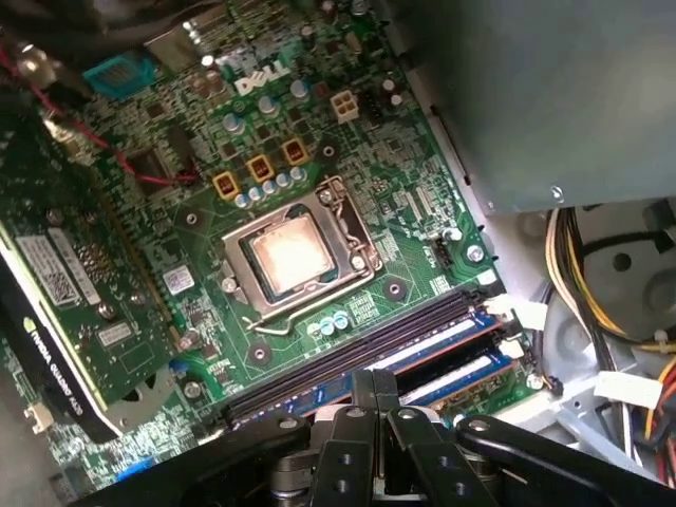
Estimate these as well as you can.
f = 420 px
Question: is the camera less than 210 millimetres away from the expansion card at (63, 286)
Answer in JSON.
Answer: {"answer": true}

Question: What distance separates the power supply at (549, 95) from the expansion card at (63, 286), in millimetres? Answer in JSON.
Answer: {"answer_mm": 170}

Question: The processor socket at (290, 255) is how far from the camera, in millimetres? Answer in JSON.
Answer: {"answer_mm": 201}

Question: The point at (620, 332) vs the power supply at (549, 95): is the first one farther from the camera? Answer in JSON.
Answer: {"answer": true}

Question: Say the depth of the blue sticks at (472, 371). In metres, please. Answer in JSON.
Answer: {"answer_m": 0.185}

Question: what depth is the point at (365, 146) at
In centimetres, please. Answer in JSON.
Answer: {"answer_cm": 20.3}

